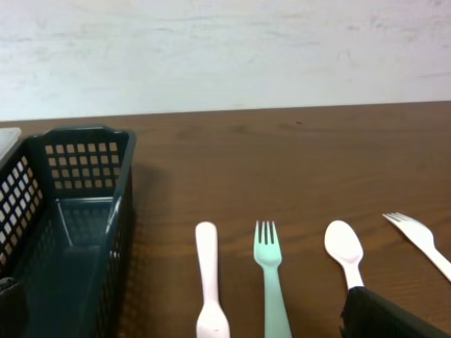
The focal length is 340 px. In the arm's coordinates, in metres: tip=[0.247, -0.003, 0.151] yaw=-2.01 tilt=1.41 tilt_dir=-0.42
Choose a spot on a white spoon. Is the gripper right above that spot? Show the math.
White spoon: at (342, 240)
Where the gripper would land: below the image
Gap right in the image ≈ 0.137 m
Gap up in the image ≈ 0.183 m
Image right, in the arm's axes = (cos(yaw), sin(yaw)) = (cos(-2.01), sin(-2.01)) = (-0.425, -0.905)
Image up, in the arm's axes = (-sin(yaw), cos(yaw)) = (0.905, -0.425)
Move = gap right × image right + gap up × image up = 0.137 × (-0.425, -0.905) + 0.183 × (0.905, -0.425) = (0.107, -0.202) m
Target = tip + move = (0.247, -0.003) + (0.107, -0.202) = (0.354, -0.205) m
Length of the move = √(0.107² + (-0.202)²) = 0.229 m
Lined up (within 0.02 m)? 0.229 ≥ 0.02, so no
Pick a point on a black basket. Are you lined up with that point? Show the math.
Black basket: at (38, 230)
Where the gripper would land: below the image
Gap right in the image ≈ -0.175 m
Gap up in the image ≈ 0.217 m
Image right, in the arm's axes = (cos(yaw), sin(yaw)) = (cos(-2.01), sin(-2.01)) = (-0.425, -0.905)
Image up, in the arm's axes = (-sin(yaw), cos(yaw)) = (0.905, -0.425)
Move = gap right × image right + gap up × image up = -0.175 × (-0.425, -0.905) + 0.217 × (0.905, -0.425) = (0.271, 0.066) m
Target = tip + move = (0.247, -0.003) + (0.271, 0.066) = (0.518, 0.063) m
Length of the move = √(0.271² + 0.066²) = 0.279 m
Lined up (within 0.02 m)? 0.279 ≥ 0.02, so no
